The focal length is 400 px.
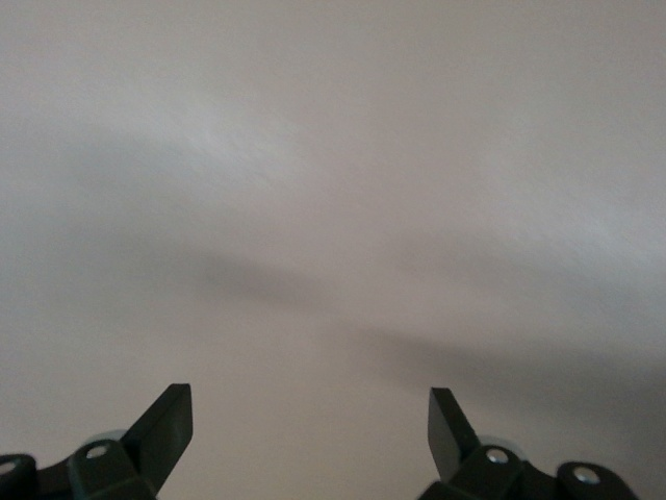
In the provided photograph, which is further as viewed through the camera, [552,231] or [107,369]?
[107,369]

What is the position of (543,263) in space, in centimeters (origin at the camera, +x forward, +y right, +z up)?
(29.0, 15.0, -0.6)

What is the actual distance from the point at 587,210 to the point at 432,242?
0.11m

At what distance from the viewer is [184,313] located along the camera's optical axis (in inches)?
12.79

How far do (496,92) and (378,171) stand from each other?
98 millimetres

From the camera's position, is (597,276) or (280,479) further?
(280,479)

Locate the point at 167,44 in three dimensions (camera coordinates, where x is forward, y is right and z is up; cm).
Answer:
(30.1, -12.7, 15.8)

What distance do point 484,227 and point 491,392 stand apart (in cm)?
12.5

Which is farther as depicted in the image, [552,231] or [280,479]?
[280,479]

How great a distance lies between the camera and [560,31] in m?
0.27

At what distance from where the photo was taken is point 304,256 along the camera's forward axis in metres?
0.31

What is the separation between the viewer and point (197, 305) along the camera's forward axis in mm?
323

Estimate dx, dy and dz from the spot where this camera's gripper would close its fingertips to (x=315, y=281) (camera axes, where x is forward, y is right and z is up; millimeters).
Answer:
(145, -5, 41)

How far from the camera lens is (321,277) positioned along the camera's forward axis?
1.013 ft

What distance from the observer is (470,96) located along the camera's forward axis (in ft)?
0.92

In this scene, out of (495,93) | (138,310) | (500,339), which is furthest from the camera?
(138,310)

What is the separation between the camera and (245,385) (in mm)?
327

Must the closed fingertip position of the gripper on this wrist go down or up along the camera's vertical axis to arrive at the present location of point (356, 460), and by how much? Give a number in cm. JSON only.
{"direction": "down", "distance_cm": 10.5}

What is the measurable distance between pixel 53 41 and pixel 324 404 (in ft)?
1.16

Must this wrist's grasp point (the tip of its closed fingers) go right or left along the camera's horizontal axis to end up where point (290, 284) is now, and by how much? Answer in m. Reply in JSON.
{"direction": "left", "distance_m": 0.025}

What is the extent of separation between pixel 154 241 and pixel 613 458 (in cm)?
39.0

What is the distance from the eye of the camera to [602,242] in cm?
28.3

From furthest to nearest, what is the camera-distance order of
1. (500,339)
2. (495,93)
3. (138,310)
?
(138,310) → (500,339) → (495,93)

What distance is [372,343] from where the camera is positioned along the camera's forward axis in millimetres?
311

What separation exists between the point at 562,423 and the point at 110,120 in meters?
0.42

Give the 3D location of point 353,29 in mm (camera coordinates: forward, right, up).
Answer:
(285, 12, 160)

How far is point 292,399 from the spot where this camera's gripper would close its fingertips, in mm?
170
